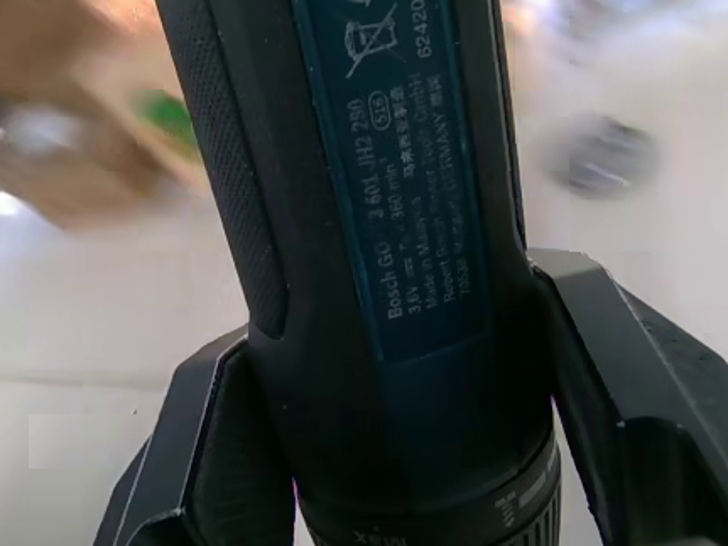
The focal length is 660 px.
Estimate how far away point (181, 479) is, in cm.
6.2
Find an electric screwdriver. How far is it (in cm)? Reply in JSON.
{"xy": [328, 0], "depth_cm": 5.7}
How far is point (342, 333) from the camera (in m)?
0.068
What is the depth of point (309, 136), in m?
0.060
